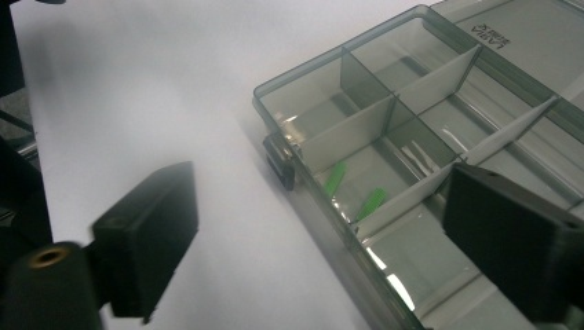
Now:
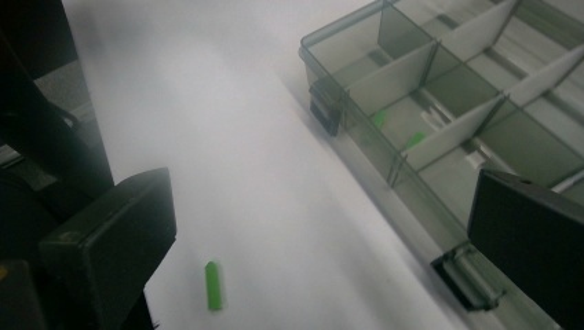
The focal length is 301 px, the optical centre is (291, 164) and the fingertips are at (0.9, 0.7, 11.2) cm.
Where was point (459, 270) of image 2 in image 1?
out of view
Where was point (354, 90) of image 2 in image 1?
[306, 148]
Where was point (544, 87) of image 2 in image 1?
[506, 141]
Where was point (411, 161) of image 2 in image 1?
[365, 230]
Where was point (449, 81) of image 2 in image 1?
[410, 133]
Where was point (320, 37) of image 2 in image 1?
[275, 86]
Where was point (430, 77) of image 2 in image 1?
[392, 126]
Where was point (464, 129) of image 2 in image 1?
[423, 191]
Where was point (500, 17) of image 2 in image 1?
[461, 67]
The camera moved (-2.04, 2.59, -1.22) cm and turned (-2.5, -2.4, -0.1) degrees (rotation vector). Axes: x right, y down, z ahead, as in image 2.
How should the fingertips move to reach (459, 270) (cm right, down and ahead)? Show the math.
In image 1: out of view, so can't triangulate
Depth ≈ 12.8 cm
Right of the camera = (x - centre x) * depth / focal length = (459 - 291) * 12.8 / 301 = 7.1 cm
Down from the camera = (y - centre y) * depth / focal length = (270 - 164) * 12.8 / 301 = 4.5 cm
From the fingertips = (right, down, depth) - fingertips = (7.1, 4.5, 12.8) - (0.9, 0.7, 11.2) = (6.2, 3.8, 1.6) cm
Would closing now pinch that exact spot? no
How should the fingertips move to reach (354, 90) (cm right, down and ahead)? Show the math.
In image 1: (306, 148)
Lens distortion: small
Corrected for the turn = (306, 148) rotated by (2.5, 2.4, 0.1) degrees = (319, 135)
Shift in y = 135 - 90 = 45 px
Pixels from centre = 135 - 164 = -29 px
Depth = (focal length * move down - pixels from centre * move ahead) / shift = (301 * 2.59 - (-29) * (-1.22)) / 45 = (779.59 - 35.38) / 45 = 744.21 / 45 = 16.5 cm
Right of the camera = (x - centre x) * depth / focal length = (354 - 291) * 16.5 / 301 = 3.5 cm
Down from the camera = (y - centre y) * depth / focal length = (90 - 164) * 16.5 / 301 = -4.1 cm
From the fingertips = (right, down, depth) - fingertips = (3.5, -4.1, 16.5) - (0.9, 0.7, 11.2) = (2.6, -4.8, 5.3) cm
Would closing now pinch that exact spot? no
